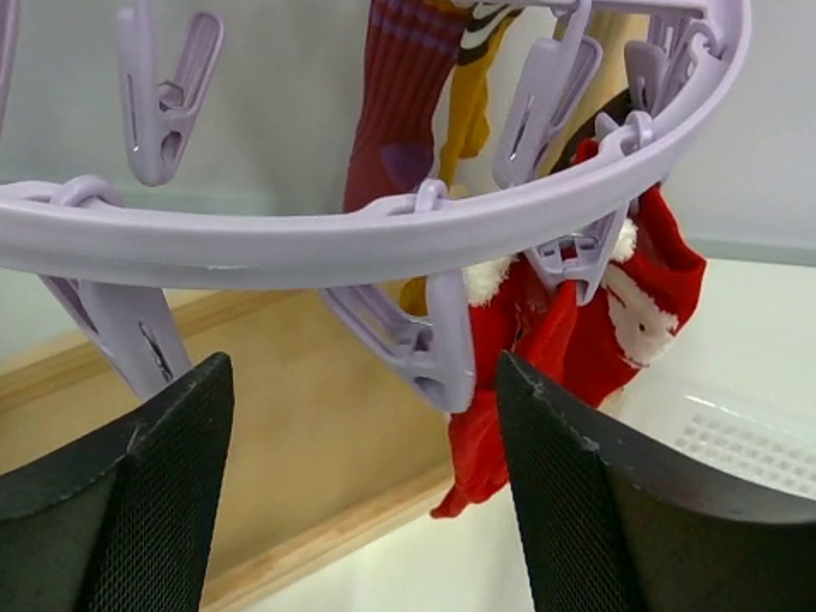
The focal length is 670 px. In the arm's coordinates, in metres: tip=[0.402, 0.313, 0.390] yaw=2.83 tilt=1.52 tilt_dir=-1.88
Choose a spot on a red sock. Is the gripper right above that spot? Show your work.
Red sock: pixel (648, 295)
Spot straight below the gripper: (360, 369)
Error right in the image ~ 0.103 m
Error up in the image ~ 0.065 m
Image right, in the arm's axes = (cos(yaw), sin(yaw)) = (cos(2.83), sin(2.83)) = (-0.952, 0.307)
Image up, in the arm's axes = (-sin(yaw), cos(yaw)) = (-0.307, -0.952)
Move = error right * image right + error up * image up = 0.103 * (-0.952, 0.307) + 0.065 * (-0.307, -0.952) = (-0.118, -0.030) m
Target = tip + move = (0.402, 0.313) + (-0.118, -0.030) = (0.284, 0.283) m
Length of the move = sqrt((-0.118)**2 + (-0.030)**2) = 0.122 m
Lined up (within 0.02 m)? 0.122 >= 0.02, so no
